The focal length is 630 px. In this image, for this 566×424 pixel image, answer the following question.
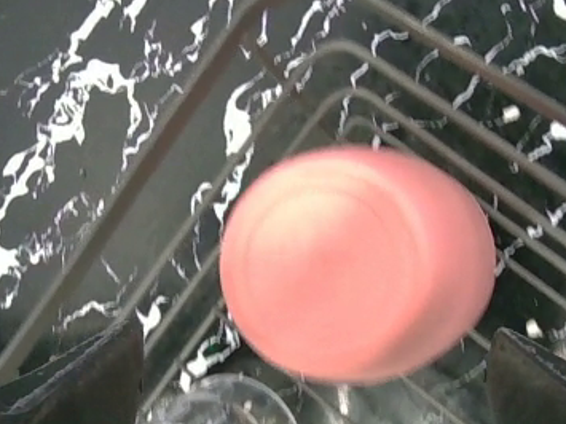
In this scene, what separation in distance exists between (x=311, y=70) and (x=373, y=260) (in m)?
0.167

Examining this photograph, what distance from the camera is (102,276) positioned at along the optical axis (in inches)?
12.38

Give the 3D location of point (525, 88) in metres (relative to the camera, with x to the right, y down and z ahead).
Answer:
(0.097, -0.049, 0.249)

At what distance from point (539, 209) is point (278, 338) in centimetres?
15.3

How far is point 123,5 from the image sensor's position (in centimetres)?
32.3

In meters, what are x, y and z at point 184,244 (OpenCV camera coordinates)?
(-0.047, 0.016, 0.302)

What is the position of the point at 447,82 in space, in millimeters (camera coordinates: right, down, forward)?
(71, -56, 270)

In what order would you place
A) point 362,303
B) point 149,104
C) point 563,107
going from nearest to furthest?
point 362,303
point 563,107
point 149,104

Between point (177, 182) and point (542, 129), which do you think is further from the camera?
point (177, 182)

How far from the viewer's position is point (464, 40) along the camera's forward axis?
0.268m

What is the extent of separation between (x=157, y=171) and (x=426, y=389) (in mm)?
163

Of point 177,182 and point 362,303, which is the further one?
point 177,182

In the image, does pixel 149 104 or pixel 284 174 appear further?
pixel 149 104

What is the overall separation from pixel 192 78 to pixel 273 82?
0.126ft

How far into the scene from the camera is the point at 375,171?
144mm

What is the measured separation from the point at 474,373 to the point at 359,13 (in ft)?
0.543

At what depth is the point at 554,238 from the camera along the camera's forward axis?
0.250 metres

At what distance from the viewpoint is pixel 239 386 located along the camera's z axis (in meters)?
0.261

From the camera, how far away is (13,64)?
0.342 metres

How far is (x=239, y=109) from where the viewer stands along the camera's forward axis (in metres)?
0.299

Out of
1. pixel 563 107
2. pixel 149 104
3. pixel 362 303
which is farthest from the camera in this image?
pixel 149 104

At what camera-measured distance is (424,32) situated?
0.265 m

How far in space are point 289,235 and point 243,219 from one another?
0.51 inches
